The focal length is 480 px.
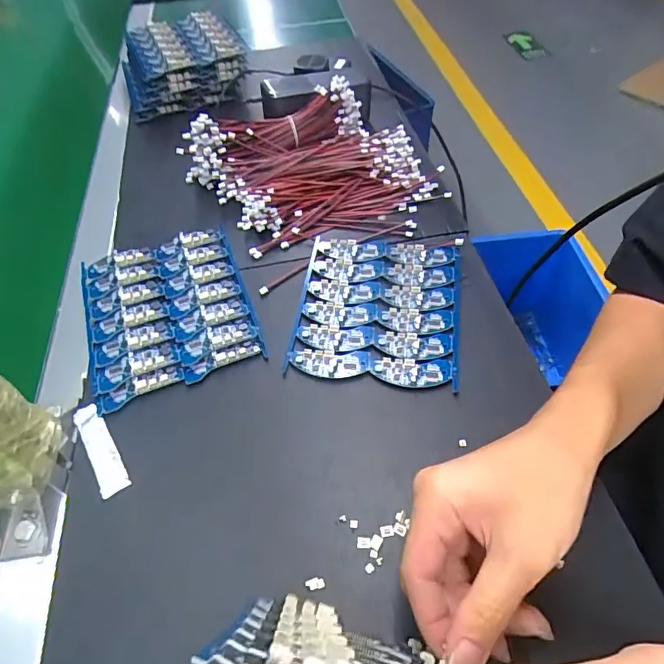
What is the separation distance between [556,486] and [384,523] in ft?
0.413

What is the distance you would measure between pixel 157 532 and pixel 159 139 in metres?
0.484

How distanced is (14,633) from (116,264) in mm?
292

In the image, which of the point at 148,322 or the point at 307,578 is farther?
the point at 148,322

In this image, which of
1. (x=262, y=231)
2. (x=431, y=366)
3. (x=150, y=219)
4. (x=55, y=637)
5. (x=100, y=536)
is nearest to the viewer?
(x=55, y=637)

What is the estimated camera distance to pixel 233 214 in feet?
1.657

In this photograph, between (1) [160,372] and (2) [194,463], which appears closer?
(2) [194,463]

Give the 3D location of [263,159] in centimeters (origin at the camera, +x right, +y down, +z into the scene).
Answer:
(-7.5, -18.8, 51.9)

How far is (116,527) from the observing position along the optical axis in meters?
0.318

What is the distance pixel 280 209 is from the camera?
1.592 ft

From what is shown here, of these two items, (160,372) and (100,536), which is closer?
(100,536)

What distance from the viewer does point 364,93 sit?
0.541m

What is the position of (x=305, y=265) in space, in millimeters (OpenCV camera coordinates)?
(-25, -63, 457)

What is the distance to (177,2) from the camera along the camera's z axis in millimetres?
924

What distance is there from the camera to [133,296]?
16.63 inches

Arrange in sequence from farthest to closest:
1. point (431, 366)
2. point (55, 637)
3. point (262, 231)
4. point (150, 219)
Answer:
1. point (150, 219)
2. point (262, 231)
3. point (431, 366)
4. point (55, 637)

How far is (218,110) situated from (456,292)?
428 millimetres

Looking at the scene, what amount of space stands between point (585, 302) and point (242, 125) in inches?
37.71

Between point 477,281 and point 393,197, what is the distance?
5.17 inches

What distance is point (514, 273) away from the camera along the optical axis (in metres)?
1.149

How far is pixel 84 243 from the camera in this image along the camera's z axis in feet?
1.762

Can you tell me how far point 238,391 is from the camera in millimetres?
383

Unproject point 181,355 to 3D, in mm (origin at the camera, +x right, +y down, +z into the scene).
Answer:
(-123, 19, 388)
